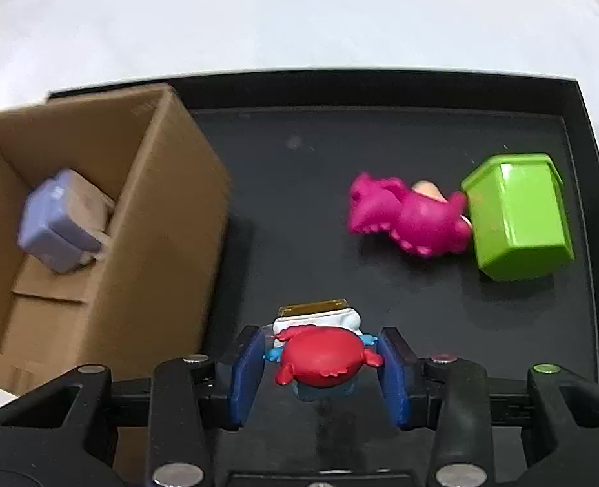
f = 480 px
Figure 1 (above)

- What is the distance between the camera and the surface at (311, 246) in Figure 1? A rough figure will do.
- 259 millimeters
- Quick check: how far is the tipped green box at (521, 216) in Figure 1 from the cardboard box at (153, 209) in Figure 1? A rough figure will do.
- 156 millimeters
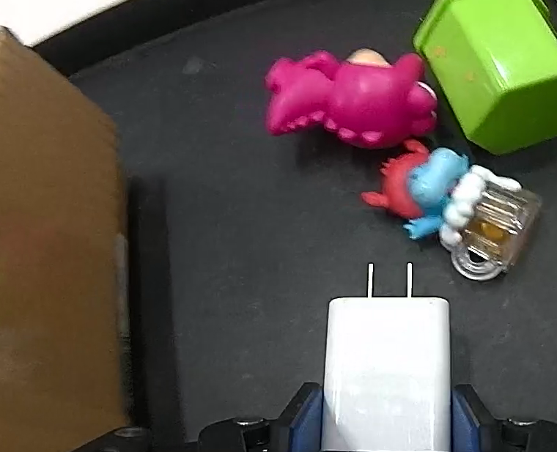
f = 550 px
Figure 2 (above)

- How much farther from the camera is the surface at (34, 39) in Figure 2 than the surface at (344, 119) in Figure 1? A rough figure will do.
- 59 millimeters
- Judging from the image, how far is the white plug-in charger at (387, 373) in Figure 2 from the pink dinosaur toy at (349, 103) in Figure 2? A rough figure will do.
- 98 millimeters
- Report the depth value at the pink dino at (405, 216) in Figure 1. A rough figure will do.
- 227 millimeters
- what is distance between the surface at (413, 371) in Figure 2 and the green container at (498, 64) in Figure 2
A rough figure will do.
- 98 millimeters
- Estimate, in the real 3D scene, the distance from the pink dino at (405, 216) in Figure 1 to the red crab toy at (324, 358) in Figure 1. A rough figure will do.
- 121 millimeters
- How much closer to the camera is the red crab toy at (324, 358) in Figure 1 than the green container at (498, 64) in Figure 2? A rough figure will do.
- 33 millimeters
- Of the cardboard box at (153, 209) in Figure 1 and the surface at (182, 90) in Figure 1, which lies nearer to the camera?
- the cardboard box at (153, 209) in Figure 1
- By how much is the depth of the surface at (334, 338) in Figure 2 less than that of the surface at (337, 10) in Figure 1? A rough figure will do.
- 253 millimeters
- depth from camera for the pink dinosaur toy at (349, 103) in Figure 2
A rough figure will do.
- 185 millimeters
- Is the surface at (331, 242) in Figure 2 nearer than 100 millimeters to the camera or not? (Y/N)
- N
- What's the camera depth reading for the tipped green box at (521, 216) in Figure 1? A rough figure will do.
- 198 millimeters
